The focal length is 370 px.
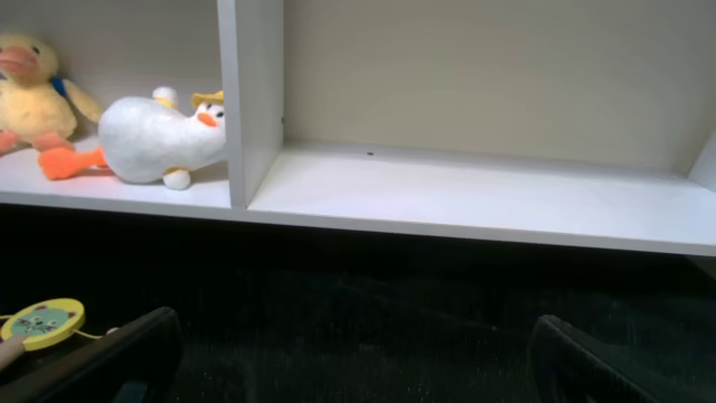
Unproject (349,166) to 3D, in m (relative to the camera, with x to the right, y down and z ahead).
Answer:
(-0.011, -0.048, 0.448)

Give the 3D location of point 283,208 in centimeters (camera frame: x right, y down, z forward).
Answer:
(-7.1, 0.3, 34.8)

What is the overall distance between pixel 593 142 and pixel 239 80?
18.81 inches

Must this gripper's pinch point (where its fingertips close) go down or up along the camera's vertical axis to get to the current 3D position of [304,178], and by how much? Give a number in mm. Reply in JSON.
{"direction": "up", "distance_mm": 59}

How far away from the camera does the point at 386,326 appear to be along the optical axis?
35.6cm

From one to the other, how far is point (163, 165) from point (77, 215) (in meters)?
0.21

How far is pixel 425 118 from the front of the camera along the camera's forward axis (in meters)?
0.50

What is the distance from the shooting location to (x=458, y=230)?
13.75 inches

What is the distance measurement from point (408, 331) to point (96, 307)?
0.30 metres

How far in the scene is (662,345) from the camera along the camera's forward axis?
0.36m

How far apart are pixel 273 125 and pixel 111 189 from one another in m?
0.18

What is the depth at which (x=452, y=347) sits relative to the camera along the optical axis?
1.118ft

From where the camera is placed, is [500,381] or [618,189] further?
[618,189]

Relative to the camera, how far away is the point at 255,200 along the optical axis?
35.6cm

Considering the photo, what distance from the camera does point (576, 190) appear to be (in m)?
0.44

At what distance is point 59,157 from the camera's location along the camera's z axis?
364mm

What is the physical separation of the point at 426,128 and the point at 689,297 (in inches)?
14.65

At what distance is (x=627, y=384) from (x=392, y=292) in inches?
13.31

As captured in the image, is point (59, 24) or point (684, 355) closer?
point (684, 355)

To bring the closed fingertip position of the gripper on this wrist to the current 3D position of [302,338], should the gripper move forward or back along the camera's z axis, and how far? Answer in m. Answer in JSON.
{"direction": "forward", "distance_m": 0.239}

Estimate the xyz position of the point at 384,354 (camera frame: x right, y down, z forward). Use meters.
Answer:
(0.023, 0.135, 0.330)

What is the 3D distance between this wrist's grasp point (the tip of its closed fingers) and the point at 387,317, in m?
0.28

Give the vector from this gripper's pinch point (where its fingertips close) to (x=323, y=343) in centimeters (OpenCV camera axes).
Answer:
(-3.2, 9.7, 23.6)

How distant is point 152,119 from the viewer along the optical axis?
349 millimetres
